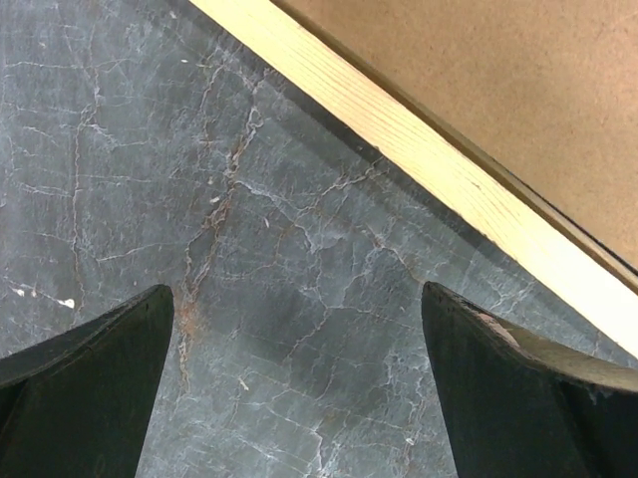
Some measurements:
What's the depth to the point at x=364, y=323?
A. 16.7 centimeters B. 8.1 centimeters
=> A
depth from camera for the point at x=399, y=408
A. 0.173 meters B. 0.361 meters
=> A
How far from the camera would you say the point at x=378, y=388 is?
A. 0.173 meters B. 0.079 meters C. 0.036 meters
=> A
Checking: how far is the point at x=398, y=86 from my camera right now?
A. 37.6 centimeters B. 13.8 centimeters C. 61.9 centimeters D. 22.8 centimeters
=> B
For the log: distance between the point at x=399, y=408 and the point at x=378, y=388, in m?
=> 0.012 meters
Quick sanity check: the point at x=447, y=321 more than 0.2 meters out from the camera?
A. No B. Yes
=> A
